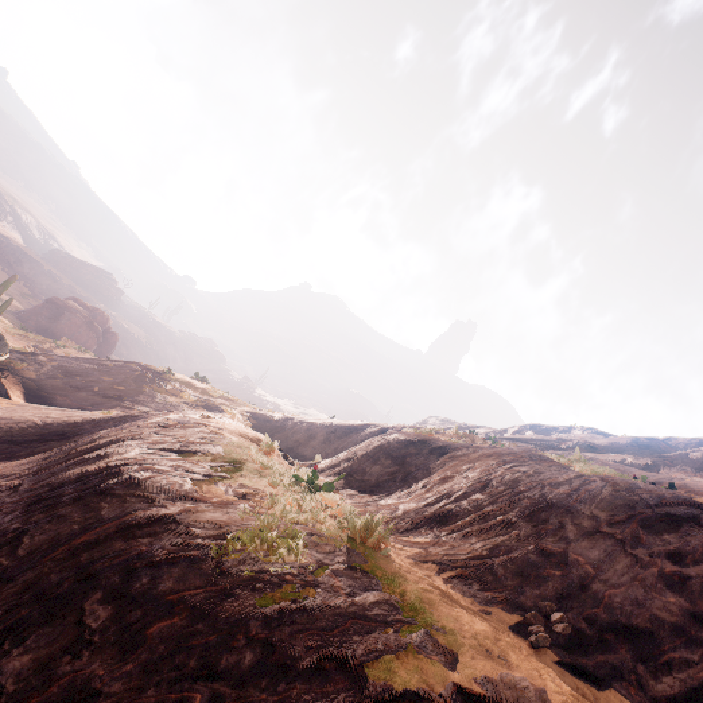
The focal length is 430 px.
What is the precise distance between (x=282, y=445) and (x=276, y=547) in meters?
17.2

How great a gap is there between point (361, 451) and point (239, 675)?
9918 millimetres

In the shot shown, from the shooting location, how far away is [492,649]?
3003 mm

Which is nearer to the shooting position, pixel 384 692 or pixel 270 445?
pixel 384 692

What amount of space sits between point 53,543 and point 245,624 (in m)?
2.09

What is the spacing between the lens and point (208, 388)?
25991 millimetres

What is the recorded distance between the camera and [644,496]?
19.4ft

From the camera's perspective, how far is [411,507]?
7.40m

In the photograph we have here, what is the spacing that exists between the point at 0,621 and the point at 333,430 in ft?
57.2

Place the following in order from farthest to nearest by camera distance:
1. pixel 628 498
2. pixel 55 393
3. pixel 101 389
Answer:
pixel 101 389 → pixel 55 393 → pixel 628 498

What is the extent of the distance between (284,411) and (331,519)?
71.0 metres

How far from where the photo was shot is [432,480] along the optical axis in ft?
29.7

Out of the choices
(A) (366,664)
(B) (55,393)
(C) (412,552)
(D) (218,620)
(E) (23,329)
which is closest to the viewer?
(A) (366,664)

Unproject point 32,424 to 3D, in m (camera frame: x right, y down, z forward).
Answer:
(-7.28, 1.66, 10.37)

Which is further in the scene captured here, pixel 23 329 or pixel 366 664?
pixel 23 329

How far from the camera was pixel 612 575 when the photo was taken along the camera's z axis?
4.79 metres

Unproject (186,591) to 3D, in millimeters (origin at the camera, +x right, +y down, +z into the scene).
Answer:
(-1138, 1669, 3115)

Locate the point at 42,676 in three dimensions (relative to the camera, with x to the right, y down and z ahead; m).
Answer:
(-1.76, 1.86, 2.62)

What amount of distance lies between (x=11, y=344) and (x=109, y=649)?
29.8m

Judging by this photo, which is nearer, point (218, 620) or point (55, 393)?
point (218, 620)

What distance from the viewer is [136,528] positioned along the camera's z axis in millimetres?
3847

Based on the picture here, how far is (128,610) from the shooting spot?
9.78ft

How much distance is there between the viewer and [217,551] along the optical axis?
11.6ft
